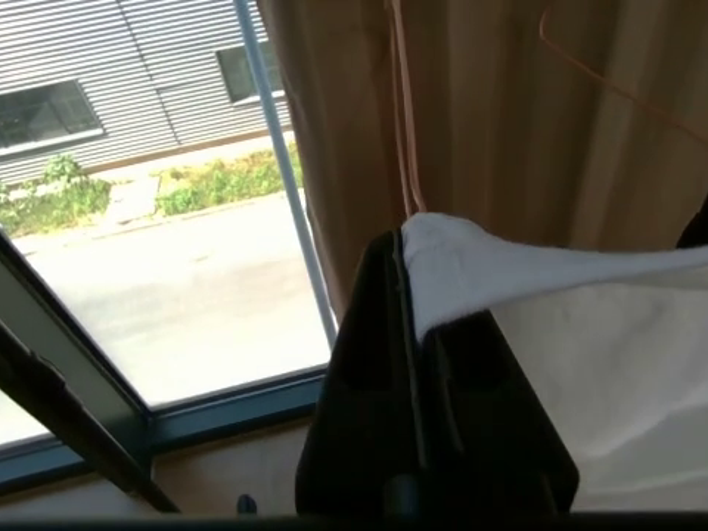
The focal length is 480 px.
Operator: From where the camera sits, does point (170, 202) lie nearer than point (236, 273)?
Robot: yes
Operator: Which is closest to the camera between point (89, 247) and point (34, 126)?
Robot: point (34, 126)
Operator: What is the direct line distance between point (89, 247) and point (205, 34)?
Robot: ~52.4 cm
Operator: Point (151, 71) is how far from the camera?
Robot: ~81.0 cm
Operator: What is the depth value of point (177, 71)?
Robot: ~81.8 cm
